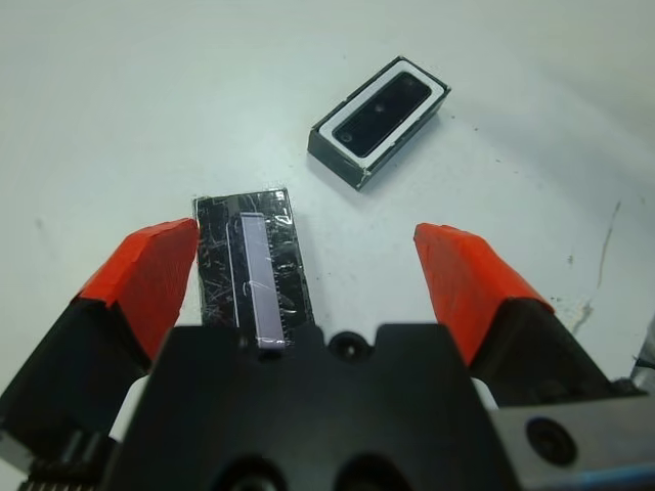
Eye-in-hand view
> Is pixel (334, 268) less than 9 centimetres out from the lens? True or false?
False
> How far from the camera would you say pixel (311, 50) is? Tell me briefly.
The camera is separated from pixel (311, 50) by 26.8 centimetres.
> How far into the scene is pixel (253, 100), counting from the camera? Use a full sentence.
The distance from the camera to pixel (253, 100) comes out to 24.3 centimetres.
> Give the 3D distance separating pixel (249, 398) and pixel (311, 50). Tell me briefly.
The straight-line distance between pixel (249, 398) and pixel (311, 50) is 29.9 centimetres.
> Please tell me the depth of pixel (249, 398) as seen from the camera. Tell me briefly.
The camera sees pixel (249, 398) at a depth of 4.8 centimetres.
